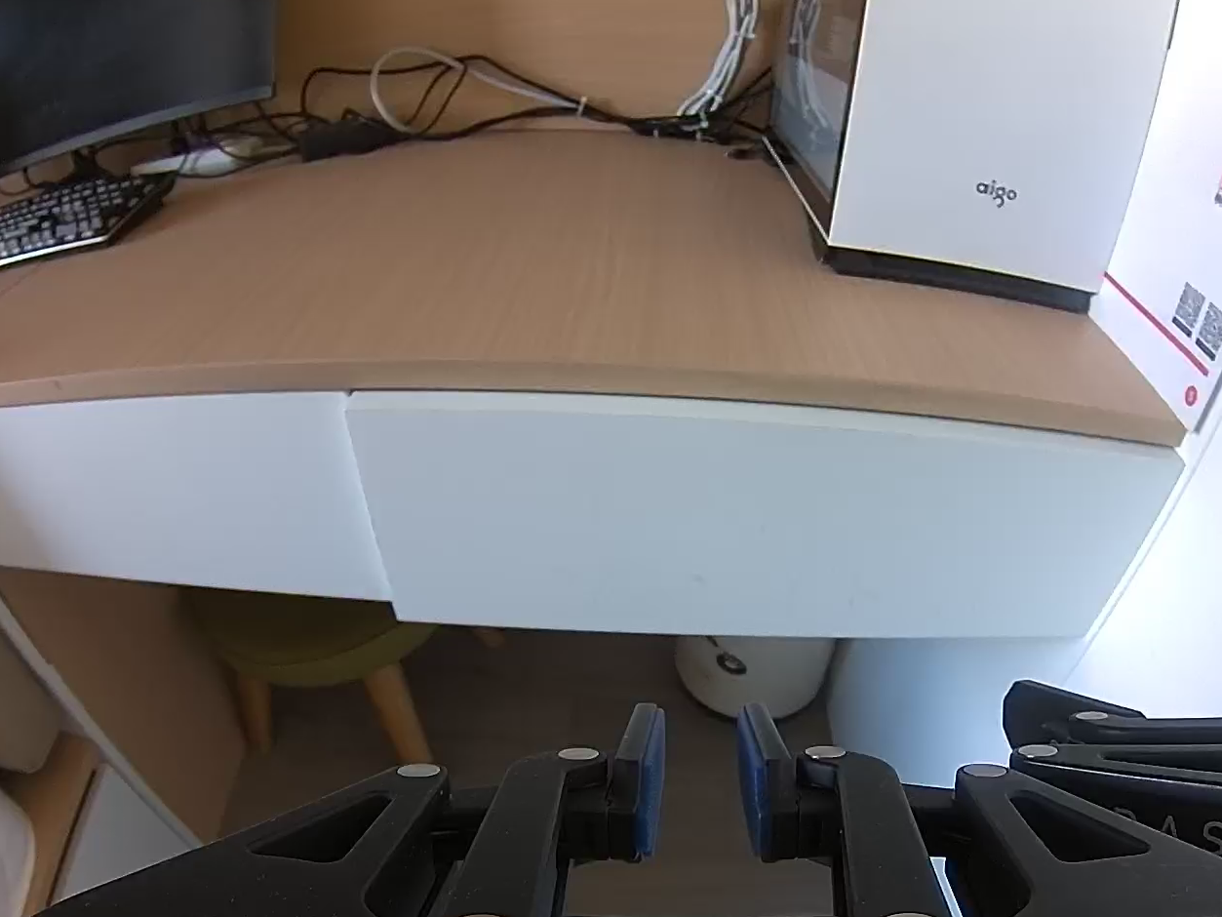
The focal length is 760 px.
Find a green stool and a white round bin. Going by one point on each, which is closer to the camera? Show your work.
Green stool: pixel (323, 653), depth ≈ 77.9 cm
White round bin: pixel (757, 672), depth ≈ 107.3 cm
Comparison: 77.9 < 107.3
Answer: green stool
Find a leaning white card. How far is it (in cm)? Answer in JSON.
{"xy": [1210, 243], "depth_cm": 33.7}
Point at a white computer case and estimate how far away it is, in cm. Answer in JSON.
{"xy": [1005, 77], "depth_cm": 35.9}
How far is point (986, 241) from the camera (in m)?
0.438
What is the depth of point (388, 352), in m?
0.339
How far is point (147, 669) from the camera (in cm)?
72.6
